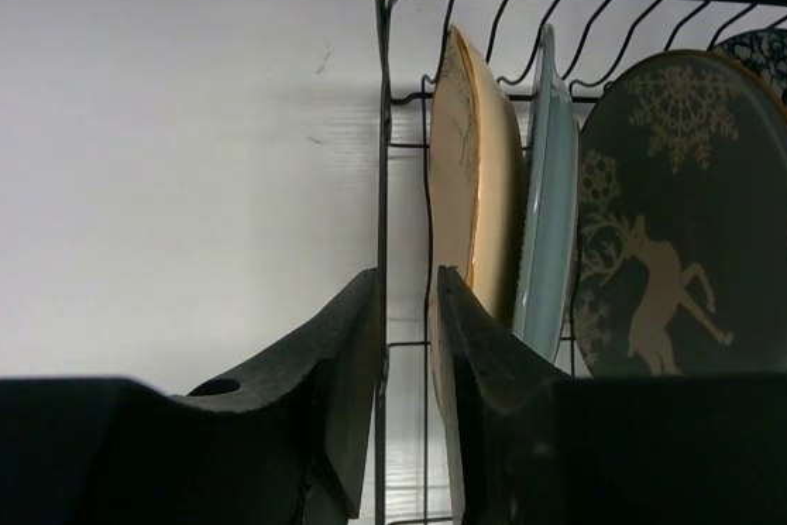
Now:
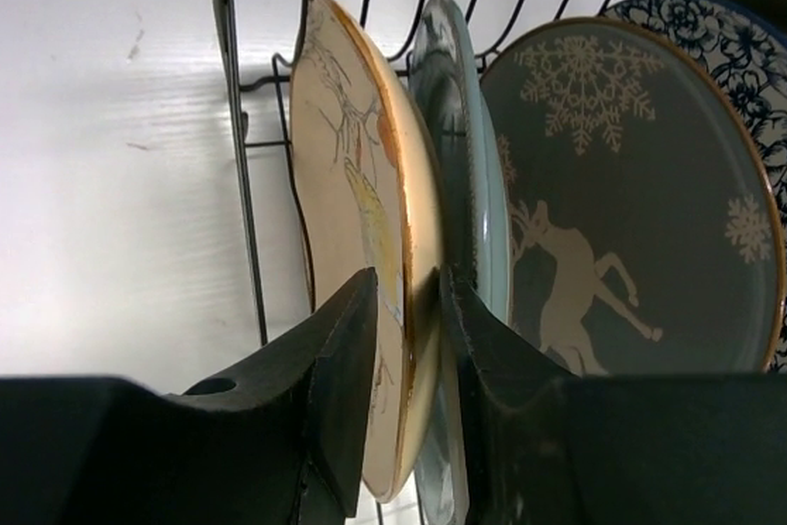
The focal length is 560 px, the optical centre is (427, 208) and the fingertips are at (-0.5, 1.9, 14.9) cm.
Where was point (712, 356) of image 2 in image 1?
[772, 357]
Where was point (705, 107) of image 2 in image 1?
[771, 127]
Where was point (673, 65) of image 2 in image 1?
[750, 90]
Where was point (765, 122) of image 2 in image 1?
out of view
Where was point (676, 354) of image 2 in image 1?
[741, 357]
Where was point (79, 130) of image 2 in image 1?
[274, 126]
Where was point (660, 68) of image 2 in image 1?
[741, 93]
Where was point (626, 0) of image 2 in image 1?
[732, 37]
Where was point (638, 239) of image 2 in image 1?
[718, 250]
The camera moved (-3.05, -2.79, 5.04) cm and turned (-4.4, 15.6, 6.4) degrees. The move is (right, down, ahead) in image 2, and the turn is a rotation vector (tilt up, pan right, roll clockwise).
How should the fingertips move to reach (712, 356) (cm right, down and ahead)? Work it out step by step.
Same point in image 1: (772, 357)
Lens distortion: small
With the camera's turn undone = (772, 357) rotated by (4.4, -15.6, -6.4) degrees = (595, 271)
Parallax in x = 595 - 712 = -117 px
Pixels from centre = 595 - 427 = 168 px
Depth = (focal length * move right - pixels from centre * move ahead) / parallax = (560 * (-3.05) - 168 * 5.04) / (-117) = (-1708 - 846.72) / (-117) = -2554.72 / (-117) = 21.8 cm
Right of the camera ≈ 11.2 cm
Down from the camera ≈ 5.8 cm
Offset = (right, down, depth) - fingertips = (11.2, 5.8, 21.8) - (-0.5, 1.9, 14.9) = (11.7, 3.9, 6.9) cm
Would the fingertips close on that exact spot? no
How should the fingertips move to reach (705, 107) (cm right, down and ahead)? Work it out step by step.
Same point in image 1: (771, 127)
Lens distortion: small
With the camera's turn undone = (771, 127) rotated by (4.4, -15.6, -6.4) degrees = (579, 68)
Parallax in x = 579 - 705 = -126 px
Pixels from centre = 579 - 427 = 152 px
Depth = (focal length * move right - pixels from centre * move ahead) / parallax = (560 * (-3.05) - 152 * 5.04) / (-126) = (-1708 - 766.08) / (-126) = -2474.08 / (-126) = 19.6 cm
Right of the camera = (x - centre x) * depth / focal length = (705 - 427) * 19.6 / 560 = 9.7 cm
Down from the camera = (y - centre y) * depth / focal length = (107 - 208) * 19.6 / 560 = -3.5 cm
Offset = (right, down, depth) - fingertips = (9.7, -3.5, 19.6) - (-0.5, 1.9, 14.9) = (10.2, -5.4, 4.7) cm
Would the fingertips close on that exact spot? no
